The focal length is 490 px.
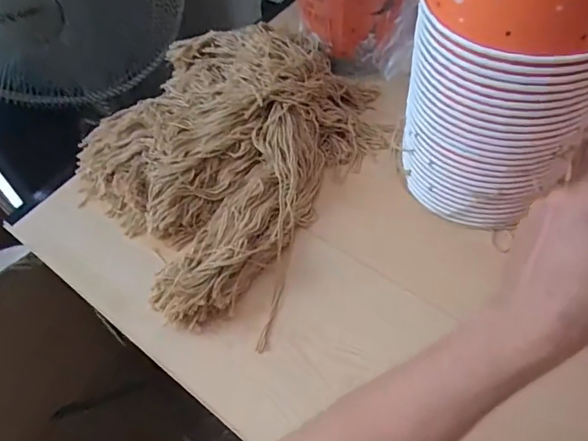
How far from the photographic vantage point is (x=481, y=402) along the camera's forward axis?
274mm

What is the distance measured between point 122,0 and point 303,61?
1.270 feet

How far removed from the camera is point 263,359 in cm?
44.5

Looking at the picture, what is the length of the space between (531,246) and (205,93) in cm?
43.1

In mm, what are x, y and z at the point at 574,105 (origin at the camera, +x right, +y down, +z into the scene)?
(237, -98, 412)

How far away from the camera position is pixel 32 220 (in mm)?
575

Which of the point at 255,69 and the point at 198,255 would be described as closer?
the point at 198,255

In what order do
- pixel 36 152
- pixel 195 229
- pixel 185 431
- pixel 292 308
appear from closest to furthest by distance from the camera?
pixel 292 308, pixel 195 229, pixel 185 431, pixel 36 152

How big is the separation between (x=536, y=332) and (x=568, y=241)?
55mm

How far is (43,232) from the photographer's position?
57.4 cm

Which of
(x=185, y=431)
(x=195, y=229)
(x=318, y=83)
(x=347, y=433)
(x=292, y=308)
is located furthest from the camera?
(x=185, y=431)

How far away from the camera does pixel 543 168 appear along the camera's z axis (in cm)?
43.4

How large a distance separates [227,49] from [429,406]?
0.509 metres

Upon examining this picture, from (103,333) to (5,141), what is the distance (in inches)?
24.91

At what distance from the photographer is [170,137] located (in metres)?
0.555

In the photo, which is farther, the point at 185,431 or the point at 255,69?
the point at 185,431

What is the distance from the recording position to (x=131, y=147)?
0.566 metres

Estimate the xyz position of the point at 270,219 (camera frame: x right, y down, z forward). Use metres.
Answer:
(-0.024, -0.001, 0.507)

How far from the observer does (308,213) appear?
1.740ft

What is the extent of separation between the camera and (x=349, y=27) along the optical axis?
59.5 cm

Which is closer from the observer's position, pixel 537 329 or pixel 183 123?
pixel 537 329

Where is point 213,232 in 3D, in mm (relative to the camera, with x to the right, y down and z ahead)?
(-85, 12, 512)

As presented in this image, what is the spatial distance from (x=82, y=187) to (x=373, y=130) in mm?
360
